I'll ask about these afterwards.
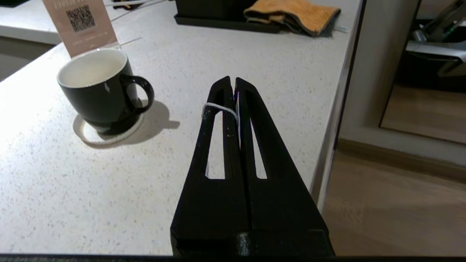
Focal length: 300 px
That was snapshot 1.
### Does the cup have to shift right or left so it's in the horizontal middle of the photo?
right

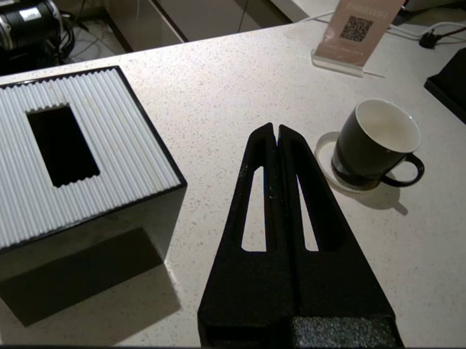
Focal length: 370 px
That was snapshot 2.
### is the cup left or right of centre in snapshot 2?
right

